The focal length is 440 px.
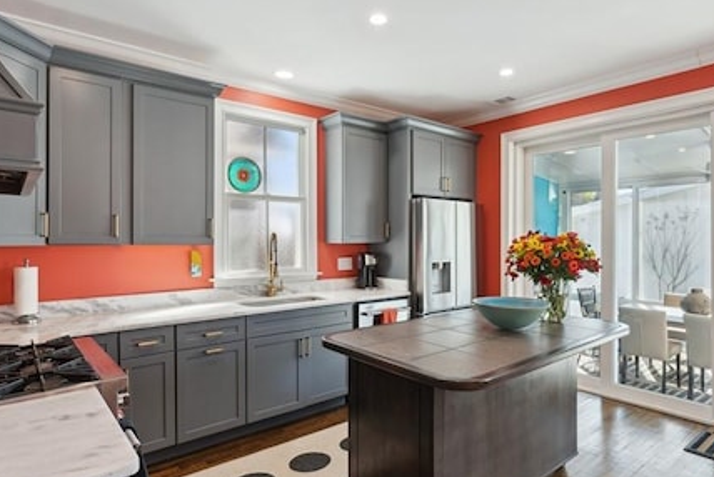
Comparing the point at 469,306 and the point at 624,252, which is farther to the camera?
the point at 469,306

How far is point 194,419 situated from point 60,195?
5.23 ft

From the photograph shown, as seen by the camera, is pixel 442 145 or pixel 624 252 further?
pixel 442 145

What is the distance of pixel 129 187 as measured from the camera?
9.94ft

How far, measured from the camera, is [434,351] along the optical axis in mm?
1987

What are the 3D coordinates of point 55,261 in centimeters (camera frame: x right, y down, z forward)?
(-193, 15, 303)

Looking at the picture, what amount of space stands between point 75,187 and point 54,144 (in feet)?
0.88

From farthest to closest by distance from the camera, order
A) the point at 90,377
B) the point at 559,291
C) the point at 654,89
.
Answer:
the point at 654,89 > the point at 559,291 > the point at 90,377

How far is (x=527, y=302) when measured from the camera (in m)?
2.53

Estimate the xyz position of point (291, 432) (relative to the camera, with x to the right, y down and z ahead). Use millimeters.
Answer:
(-463, 1413, 3243)

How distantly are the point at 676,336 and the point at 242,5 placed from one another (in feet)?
12.9

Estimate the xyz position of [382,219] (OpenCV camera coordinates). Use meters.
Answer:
(0.28, -0.19, 4.38)

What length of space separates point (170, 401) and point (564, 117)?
3.89m

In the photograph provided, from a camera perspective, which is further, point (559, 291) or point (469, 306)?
point (469, 306)

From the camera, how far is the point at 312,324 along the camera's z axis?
135 inches

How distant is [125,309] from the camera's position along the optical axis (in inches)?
127

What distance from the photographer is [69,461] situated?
1.10 meters

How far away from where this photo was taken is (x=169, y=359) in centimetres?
282

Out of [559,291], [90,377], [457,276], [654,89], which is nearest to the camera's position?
[90,377]

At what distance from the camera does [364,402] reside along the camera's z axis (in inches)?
86.9

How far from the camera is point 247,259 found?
3.93 metres

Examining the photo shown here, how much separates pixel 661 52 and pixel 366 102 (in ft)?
8.24

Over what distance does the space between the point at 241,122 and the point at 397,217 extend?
1.65m
